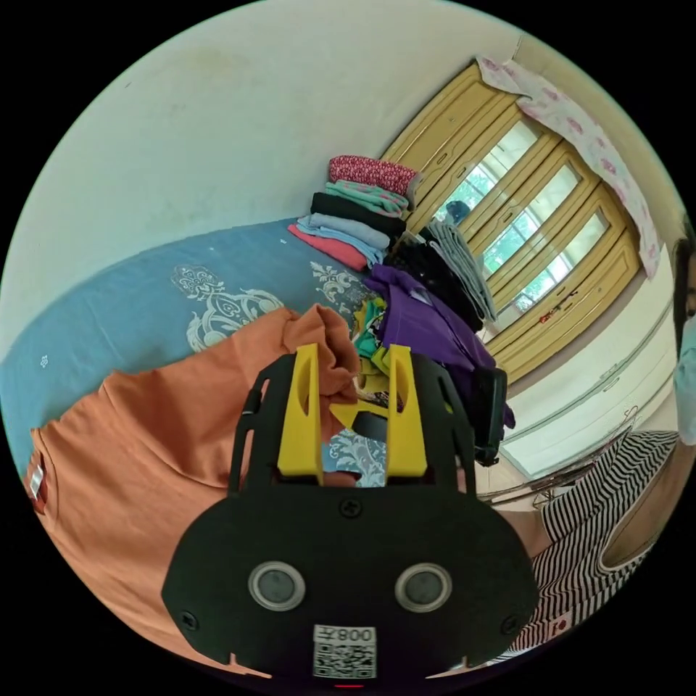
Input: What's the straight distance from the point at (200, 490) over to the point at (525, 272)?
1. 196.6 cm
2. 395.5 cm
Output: 1
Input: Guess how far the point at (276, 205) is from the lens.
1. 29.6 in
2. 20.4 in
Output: 1
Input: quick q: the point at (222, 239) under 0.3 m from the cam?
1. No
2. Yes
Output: 1
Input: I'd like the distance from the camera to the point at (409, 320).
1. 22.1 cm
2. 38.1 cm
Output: 2
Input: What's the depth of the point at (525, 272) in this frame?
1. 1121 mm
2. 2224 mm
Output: 1
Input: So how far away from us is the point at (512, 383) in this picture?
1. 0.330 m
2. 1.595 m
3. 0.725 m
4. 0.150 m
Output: 2
